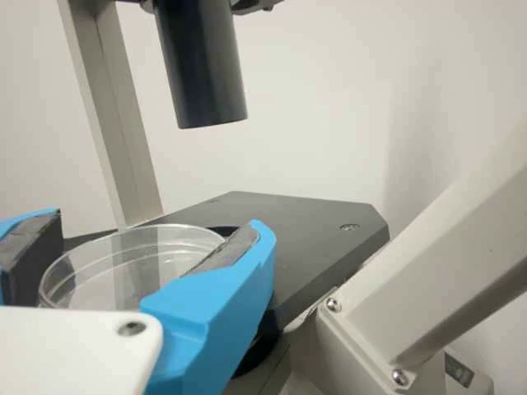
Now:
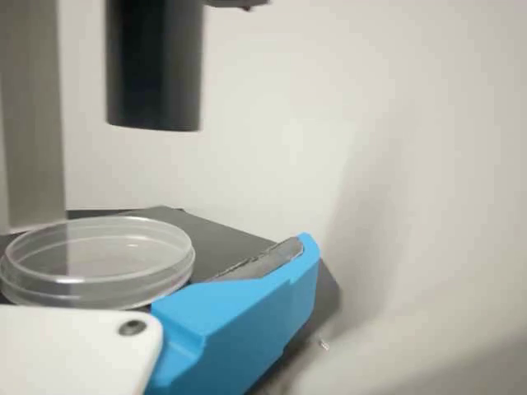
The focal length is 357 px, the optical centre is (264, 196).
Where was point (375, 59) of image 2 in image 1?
[407, 57]
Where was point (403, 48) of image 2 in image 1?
[430, 42]
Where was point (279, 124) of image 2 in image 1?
[332, 133]
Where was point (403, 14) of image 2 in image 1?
[424, 12]
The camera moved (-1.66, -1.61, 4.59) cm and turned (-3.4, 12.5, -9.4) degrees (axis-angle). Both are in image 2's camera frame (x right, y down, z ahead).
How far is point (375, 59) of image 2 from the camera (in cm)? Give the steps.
Same point in image 1: (407, 57)
Lens distortion: small
Corrected for the turn = (407, 57) rotated by (3.4, -12.5, 9.4) degrees = (346, 60)
Shift in x = 346 − 375 = -29 px
Pixels from centre = 346 − 264 = 82 px
Depth = (focal length × move right − pixels from centre × move ahead) / shift = (357 × (-1.66) − 82 × 4.59) / (-29) = (-592.62 − 376.38) / (-29) = -969 / (-29) = 33.4 cm
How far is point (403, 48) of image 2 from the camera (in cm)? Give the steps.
Same point in image 1: (430, 42)
Lens distortion: small
Corrected for the turn = (430, 42) rotated by (3.4, -12.5, 9.4) degrees = (368, 51)
Shift in x = 368 − 403 = -35 px
Pixels from centre = 368 − 264 = 104 px
Depth = (focal length × move right − pixels from centre × move ahead) / shift = (357 × (-1.66) − 104 × 4.59) / (-35) = (-592.62 − 477.36) / (-35) = -1069.98 / (-35) = 30.6 cm
